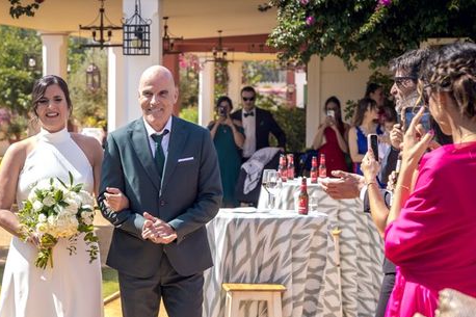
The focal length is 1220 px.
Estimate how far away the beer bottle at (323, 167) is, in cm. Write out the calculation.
Opposite edges: (321, 153), (323, 178)
True size ≈ 19.2 cm
Size in pixels = √((323 − 321)² + (178 − 153)²) = 25 px
Depth = focal length × true size ÷ size in pixels = 1220 × 19.2 ÷ 25 = 937.0 cm
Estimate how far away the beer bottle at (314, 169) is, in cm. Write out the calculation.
Opposite edges: (315, 156), (313, 183)
True size ≈ 21.8 cm
Size in pixels = √((315 − 313)² + (183 − 156)²) = 27 px
Depth = focal length × true size ÷ size in pixels = 1220 × 21.8 ÷ 27 = 985.0 cm
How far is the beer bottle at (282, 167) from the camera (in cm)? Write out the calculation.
Opposite edges: (282, 153), (282, 181)
True size ≈ 21.9 cm
Size in pixels = 181 − 153 = 28 px
Depth = focal length × true size ÷ size in pixels = 1220 × 21.9 ÷ 28 = 954.2 cm
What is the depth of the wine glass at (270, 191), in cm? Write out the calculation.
Opposite edges: (272, 169), (266, 208)
True size ≈ 28.2 cm
Size in pixels = √((272 − 266)² + (208 − 169)²) = 39 px
Depth = focal length × true size ÷ size in pixels = 1220 × 28.2 ÷ 39 = 882.2 cm
